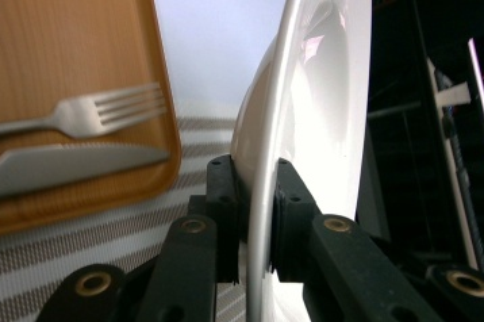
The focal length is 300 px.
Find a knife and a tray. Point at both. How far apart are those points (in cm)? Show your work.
Knife: at (35, 168), depth ≈ 14.9 cm
Tray: at (29, 53), depth ≈ 15.8 cm
Gap in the image plane ≈ 6.3 cm
Depth gap = 15.8 - 14.9 = 0.9 cm
Straight-line distance = √(gap in the image plane² + depth gap²) = √(6.3² + 0.9²) = 6.4 cm
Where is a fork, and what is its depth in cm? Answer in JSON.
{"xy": [91, 115], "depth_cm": 17.5}
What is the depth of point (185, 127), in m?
0.24
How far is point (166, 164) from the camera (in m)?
0.21
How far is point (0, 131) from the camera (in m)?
0.14
